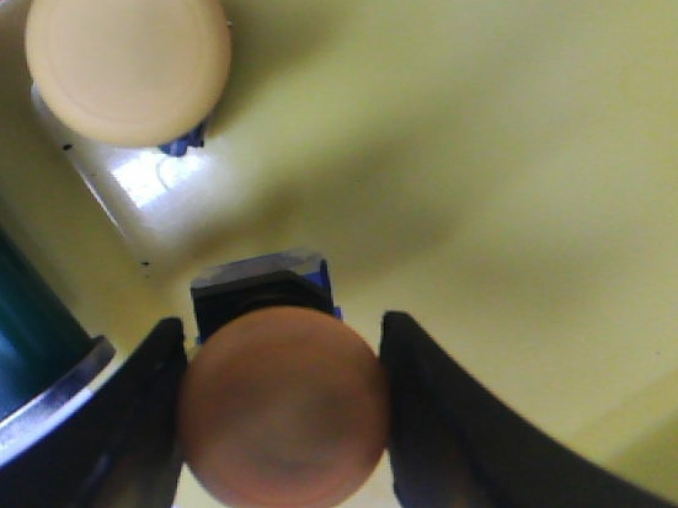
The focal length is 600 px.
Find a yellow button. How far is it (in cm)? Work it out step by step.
Pixel: (127, 46)
Edges: (26, 44), (229, 44)
Apparent size = 229 - 26 = 203 px
Physical size ~ 3.9 cm
Distance from the camera = focal length * physical size / apparent size = 600 * 3.9 / 203 = 11.5 cm
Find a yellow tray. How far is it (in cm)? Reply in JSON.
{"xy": [481, 139], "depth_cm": 20.3}
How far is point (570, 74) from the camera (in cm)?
20.3
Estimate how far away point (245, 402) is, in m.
0.095
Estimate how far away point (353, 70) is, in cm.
19.8
